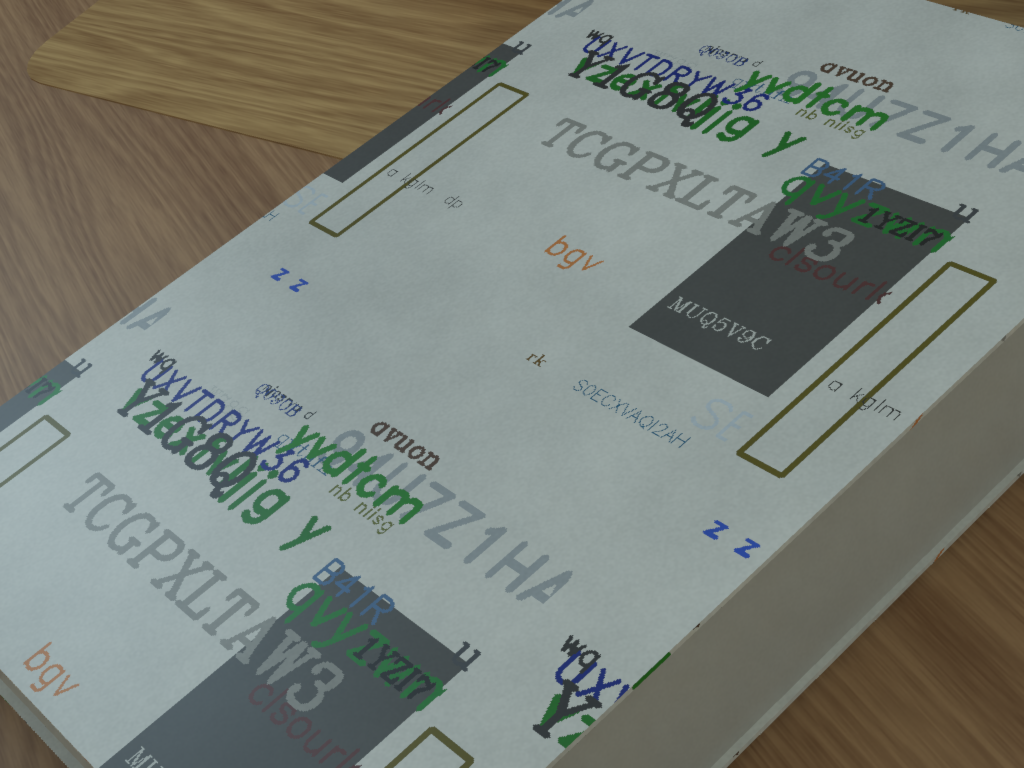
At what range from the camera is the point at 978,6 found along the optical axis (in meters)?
0.433

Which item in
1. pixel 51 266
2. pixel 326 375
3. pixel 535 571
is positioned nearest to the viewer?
pixel 535 571

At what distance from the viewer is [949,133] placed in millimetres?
343

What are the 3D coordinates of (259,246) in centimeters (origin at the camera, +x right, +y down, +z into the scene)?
(-5.3, -2.9, 37.7)

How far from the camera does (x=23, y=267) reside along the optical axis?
46.2cm

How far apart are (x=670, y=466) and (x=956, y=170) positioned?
0.086 meters

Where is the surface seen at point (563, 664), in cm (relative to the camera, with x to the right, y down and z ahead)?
(0.8, 4.3, 27.3)

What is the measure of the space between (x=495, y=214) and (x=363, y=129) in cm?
11.4

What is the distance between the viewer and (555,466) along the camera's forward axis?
305 millimetres

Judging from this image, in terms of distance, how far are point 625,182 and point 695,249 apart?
0.095 ft

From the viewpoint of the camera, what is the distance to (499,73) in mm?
402

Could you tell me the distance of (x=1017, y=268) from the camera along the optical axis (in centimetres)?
31.0

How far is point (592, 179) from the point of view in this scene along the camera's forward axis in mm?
363

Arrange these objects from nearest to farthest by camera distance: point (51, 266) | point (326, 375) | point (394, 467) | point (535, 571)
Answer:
point (535, 571) → point (394, 467) → point (326, 375) → point (51, 266)

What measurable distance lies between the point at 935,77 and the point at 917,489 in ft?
0.321

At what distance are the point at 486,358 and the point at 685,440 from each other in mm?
47

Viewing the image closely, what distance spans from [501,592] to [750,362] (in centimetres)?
6.2

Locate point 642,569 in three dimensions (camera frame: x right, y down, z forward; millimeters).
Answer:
(21, 29, 282)

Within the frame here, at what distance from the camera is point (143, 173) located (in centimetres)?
48.1

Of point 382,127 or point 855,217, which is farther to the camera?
point 382,127

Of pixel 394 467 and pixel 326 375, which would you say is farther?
pixel 326 375

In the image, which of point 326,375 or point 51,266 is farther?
point 51,266

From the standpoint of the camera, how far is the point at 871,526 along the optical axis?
29.7cm
